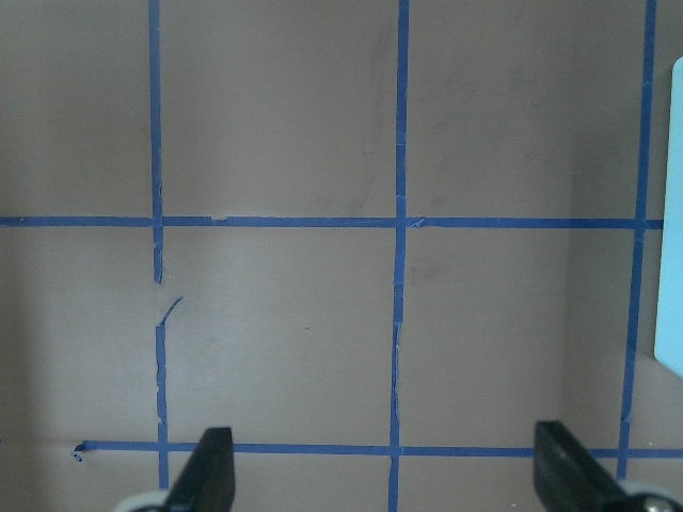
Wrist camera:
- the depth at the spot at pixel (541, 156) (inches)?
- 19.3 inches.
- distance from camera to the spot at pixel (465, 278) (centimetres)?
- 50.5 centimetres.
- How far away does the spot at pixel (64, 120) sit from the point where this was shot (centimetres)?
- 49.9 centimetres.
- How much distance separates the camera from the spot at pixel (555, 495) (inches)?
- 5.1 inches.
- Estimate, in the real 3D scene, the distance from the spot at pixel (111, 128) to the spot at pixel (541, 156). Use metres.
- 0.430 metres.
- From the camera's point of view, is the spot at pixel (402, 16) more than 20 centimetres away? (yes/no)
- Yes.
